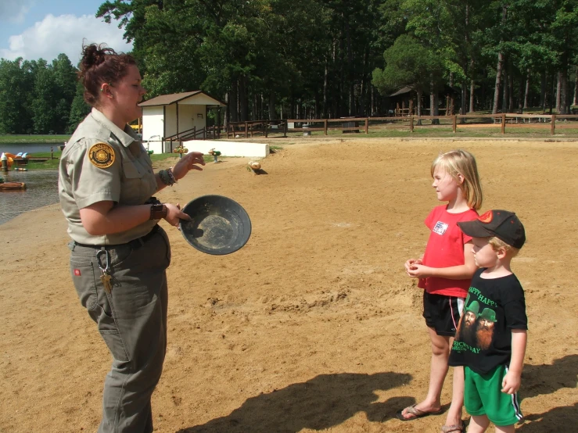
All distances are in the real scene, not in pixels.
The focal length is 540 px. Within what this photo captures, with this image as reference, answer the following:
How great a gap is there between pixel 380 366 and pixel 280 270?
2908 millimetres

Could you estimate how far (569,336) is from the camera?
428 centimetres

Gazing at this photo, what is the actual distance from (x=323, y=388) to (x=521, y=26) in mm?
37425

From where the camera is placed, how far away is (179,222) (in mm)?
2811

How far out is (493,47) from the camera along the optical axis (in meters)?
36.1

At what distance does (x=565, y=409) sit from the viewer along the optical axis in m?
3.20

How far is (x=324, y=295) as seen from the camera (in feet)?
18.3

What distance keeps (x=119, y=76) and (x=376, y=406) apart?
95.2 inches

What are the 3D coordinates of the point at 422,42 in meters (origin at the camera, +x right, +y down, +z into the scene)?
(10.62, -13.82, 42.75)

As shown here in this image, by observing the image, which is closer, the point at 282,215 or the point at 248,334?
the point at 248,334

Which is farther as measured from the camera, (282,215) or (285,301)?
(282,215)

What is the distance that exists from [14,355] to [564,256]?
6.15m

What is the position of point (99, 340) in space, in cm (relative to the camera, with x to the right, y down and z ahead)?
(-163, 107, 463)

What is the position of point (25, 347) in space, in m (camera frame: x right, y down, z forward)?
(-2.23, 1.11, 4.55)

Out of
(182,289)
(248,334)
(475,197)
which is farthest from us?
(182,289)

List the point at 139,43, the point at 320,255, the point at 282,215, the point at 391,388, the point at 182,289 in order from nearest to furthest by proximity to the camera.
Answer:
the point at 391,388 → the point at 182,289 → the point at 320,255 → the point at 282,215 → the point at 139,43

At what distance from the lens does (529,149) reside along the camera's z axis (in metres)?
17.8

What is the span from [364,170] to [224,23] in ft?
89.5

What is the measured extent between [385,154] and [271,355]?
15677mm

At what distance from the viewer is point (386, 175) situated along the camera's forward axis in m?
15.7

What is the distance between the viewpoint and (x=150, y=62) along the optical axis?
4019 centimetres

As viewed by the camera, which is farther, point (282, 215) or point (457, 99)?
point (457, 99)

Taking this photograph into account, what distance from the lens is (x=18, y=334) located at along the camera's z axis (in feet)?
15.9
